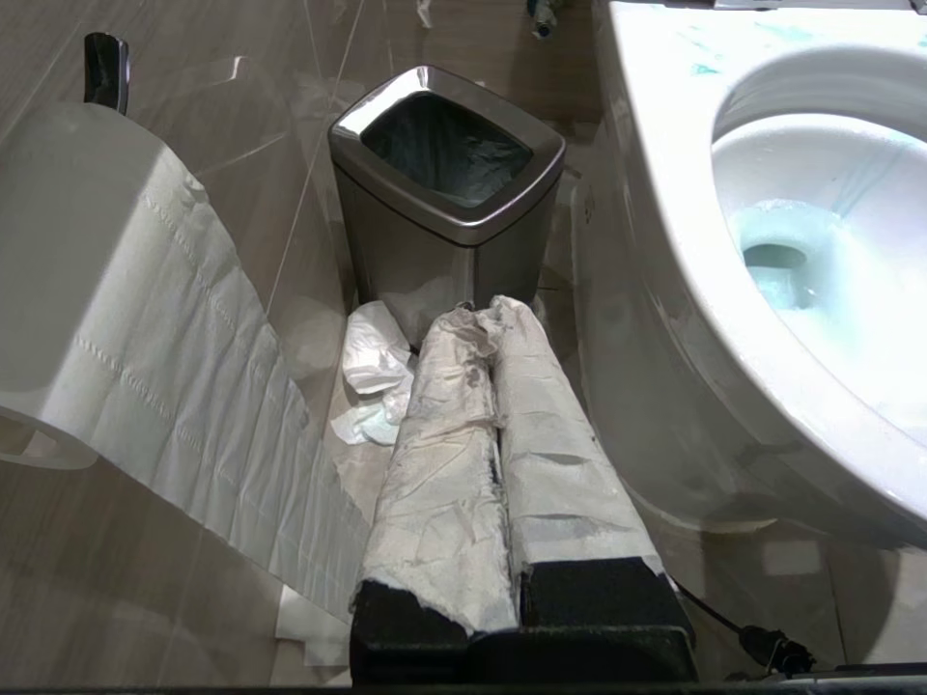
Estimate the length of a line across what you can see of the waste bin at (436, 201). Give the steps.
True size ≈ 24.0 cm
Opposite edges: (345, 220), (559, 177)
Size in pixels = √((559 − 345)² + (220 − 177)²) = 218 px
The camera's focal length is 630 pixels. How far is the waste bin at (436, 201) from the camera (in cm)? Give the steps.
Distance = focal length × true size ÷ size in pixels = 630 × 24.0 ÷ 218 = 69.4 cm
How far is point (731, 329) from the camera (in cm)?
38.8
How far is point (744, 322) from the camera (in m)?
0.39
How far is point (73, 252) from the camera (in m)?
0.18
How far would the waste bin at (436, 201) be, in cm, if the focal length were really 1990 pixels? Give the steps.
Distance = focal length × true size ÷ size in pixels = 1990 × 24.0 ÷ 218 = 219.1 cm
